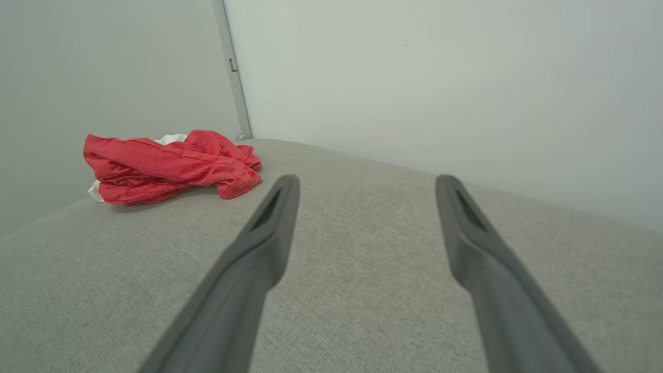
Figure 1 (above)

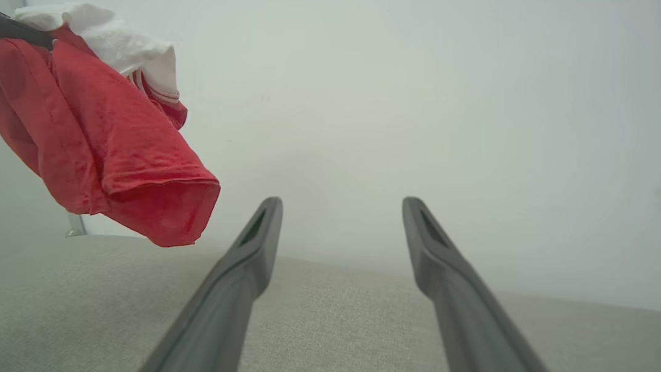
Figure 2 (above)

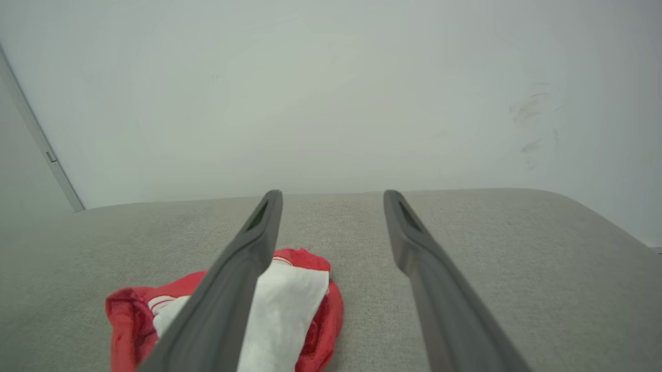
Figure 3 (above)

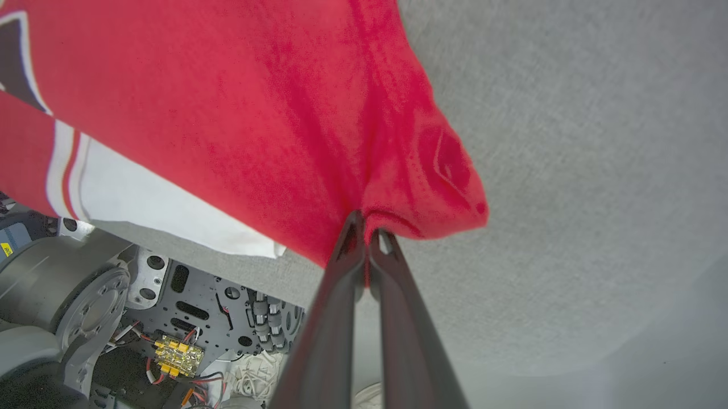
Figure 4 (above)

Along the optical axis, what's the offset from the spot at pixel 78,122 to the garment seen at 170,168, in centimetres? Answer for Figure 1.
-27.6 centimetres.
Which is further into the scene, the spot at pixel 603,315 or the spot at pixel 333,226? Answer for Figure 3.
The spot at pixel 333,226.
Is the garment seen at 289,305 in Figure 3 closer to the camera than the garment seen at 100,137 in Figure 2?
Yes.
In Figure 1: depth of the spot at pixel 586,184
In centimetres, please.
49.7 centimetres.
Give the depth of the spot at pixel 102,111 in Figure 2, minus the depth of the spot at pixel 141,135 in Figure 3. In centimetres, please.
-44.6 centimetres.
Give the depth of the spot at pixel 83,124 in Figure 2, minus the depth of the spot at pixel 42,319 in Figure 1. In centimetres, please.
-4.6 centimetres.
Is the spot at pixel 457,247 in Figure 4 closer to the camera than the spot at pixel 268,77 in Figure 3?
Yes.
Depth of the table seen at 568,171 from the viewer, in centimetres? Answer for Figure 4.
15.0 centimetres.
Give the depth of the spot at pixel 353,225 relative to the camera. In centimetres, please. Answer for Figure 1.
36.6 centimetres.
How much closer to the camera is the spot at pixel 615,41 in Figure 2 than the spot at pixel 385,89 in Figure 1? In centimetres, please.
26.6 centimetres.
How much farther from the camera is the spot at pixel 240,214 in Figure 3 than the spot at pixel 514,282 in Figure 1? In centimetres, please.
38.8 centimetres.
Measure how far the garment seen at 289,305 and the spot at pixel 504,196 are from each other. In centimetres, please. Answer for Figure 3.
43.2 centimetres.
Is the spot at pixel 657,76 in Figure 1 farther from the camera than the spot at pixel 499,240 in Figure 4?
Yes.
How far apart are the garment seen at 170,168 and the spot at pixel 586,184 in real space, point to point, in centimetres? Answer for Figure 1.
61.2 centimetres.
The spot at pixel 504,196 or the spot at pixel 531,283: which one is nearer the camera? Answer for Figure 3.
The spot at pixel 531,283.
